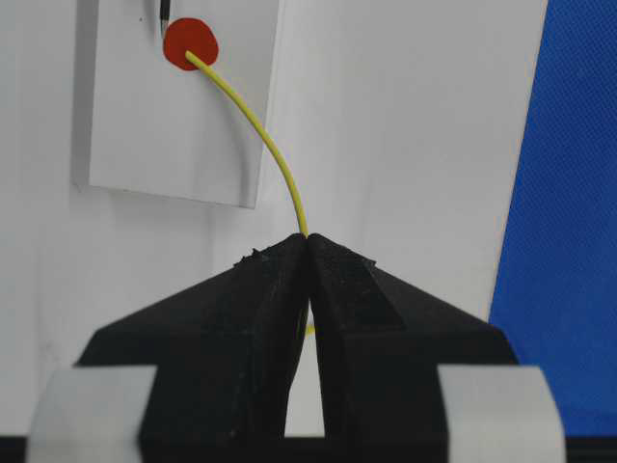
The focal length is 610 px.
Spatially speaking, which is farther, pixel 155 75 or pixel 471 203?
pixel 471 203

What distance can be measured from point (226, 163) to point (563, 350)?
15.2 centimetres

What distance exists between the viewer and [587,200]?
0.225m

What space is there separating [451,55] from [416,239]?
0.066 metres

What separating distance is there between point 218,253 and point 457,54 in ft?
0.356

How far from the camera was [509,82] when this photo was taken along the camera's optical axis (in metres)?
0.212

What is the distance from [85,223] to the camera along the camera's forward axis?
0.713 feet

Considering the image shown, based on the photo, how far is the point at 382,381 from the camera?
69 mm

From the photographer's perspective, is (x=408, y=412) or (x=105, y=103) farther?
(x=105, y=103)

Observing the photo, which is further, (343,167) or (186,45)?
(343,167)

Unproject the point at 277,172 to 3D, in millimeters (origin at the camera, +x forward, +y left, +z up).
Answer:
(216, 7, 19)

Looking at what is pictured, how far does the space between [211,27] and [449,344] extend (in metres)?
0.142

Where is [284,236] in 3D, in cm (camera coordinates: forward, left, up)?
(22.2, 0.5, -0.3)

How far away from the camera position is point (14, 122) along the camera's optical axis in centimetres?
20.8

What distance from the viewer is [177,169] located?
0.197m

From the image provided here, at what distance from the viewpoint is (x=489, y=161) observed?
21.8 centimetres

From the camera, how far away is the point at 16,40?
20.3 cm
